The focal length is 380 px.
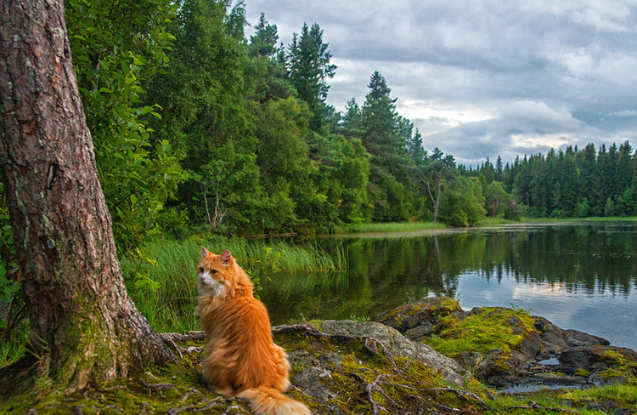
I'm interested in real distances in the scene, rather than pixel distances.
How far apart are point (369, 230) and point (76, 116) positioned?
37.9 meters

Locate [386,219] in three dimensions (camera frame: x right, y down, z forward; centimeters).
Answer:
(890, 161, 4852)

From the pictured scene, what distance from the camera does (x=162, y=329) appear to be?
6.07 m

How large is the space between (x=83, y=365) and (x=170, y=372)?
2.09ft

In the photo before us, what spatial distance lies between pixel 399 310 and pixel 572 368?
3533 millimetres

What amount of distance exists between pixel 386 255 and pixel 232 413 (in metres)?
19.0

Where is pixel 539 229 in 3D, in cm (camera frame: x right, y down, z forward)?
(2744, 269, 4586)

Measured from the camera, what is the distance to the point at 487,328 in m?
7.17

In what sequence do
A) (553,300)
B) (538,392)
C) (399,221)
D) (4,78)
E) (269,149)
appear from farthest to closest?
(399,221) → (269,149) → (553,300) → (538,392) → (4,78)

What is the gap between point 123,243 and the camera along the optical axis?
4.42m

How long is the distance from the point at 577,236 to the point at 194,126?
32413 mm

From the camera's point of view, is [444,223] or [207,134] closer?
[207,134]

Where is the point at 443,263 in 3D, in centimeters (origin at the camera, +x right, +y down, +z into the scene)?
(616, 273, 1825)

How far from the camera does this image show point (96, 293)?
2.36 meters

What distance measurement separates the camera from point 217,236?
20.5 meters

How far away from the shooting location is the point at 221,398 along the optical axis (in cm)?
247

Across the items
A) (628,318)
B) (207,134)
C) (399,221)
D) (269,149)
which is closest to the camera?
(628,318)

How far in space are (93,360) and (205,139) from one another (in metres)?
21.6

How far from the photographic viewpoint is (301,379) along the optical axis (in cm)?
324

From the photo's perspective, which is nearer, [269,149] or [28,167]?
[28,167]

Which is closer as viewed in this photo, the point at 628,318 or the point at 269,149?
the point at 628,318

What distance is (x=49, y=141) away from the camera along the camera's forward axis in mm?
2186

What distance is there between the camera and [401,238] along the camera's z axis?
32.7 meters
